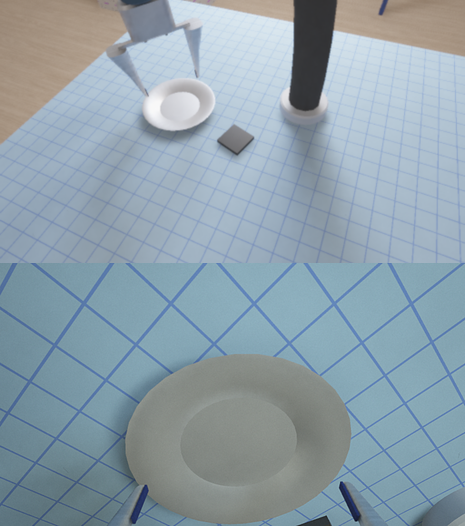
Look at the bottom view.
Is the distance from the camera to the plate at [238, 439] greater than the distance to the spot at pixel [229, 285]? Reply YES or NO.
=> YES
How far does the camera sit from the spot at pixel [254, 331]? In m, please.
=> ~0.125 metres
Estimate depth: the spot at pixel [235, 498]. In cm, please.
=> ~17.9 centimetres
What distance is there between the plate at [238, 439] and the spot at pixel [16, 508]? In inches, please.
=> ~7.1 inches
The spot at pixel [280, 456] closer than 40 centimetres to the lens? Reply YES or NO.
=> YES
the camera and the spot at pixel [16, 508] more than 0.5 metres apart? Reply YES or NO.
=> NO
